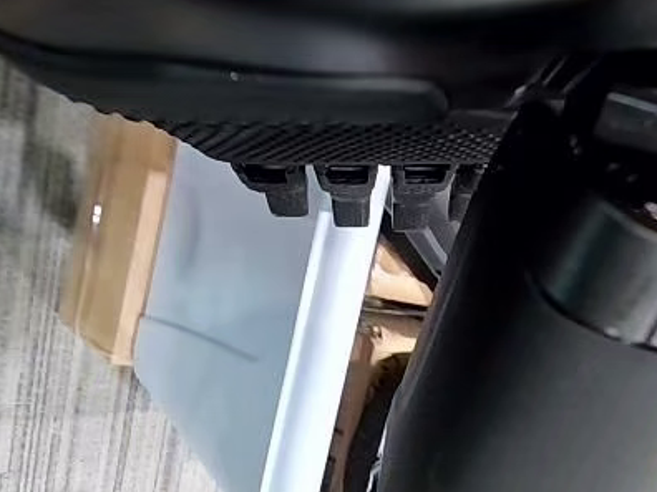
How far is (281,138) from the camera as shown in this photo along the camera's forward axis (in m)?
0.093

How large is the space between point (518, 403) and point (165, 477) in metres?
0.861

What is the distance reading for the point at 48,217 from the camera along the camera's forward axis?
2.064 feet

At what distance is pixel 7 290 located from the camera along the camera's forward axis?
2.032ft

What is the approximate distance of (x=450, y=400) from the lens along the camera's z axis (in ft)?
0.269

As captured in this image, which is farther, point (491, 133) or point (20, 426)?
point (20, 426)

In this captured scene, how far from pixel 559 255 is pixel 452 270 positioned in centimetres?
2.1

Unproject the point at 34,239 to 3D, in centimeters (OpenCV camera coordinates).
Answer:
(-33.2, -0.6, 62.4)

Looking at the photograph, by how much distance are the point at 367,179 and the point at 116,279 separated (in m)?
0.441

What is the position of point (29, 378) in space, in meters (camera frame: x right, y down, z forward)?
(-0.358, 0.162, 0.656)

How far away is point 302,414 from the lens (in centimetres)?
28.3

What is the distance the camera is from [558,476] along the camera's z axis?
0.075 meters

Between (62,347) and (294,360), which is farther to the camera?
(62,347)

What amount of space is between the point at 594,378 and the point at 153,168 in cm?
48.9

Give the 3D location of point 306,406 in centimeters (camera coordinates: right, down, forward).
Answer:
(-1.2, 9.0, 28.3)

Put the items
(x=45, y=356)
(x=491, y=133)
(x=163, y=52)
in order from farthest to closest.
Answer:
(x=45, y=356) → (x=491, y=133) → (x=163, y=52)

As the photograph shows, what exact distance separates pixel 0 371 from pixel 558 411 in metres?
0.710

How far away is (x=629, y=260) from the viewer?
0.058 m

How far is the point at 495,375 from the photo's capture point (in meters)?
0.074

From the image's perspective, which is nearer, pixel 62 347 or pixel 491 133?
pixel 491 133

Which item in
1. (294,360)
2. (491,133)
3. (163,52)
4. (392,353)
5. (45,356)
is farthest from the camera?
(45,356)

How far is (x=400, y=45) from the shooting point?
0.055 meters
